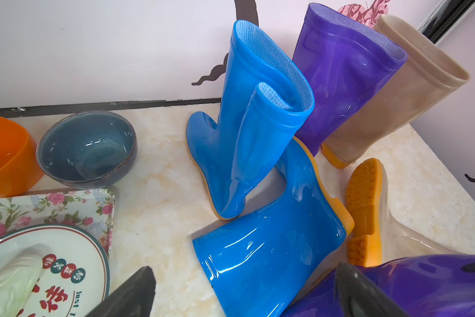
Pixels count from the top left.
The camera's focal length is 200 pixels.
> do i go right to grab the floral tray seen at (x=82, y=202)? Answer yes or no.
No
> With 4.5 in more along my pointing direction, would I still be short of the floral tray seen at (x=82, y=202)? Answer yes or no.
Yes
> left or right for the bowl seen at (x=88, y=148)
Left
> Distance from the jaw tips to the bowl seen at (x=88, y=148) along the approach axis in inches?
11.0 in
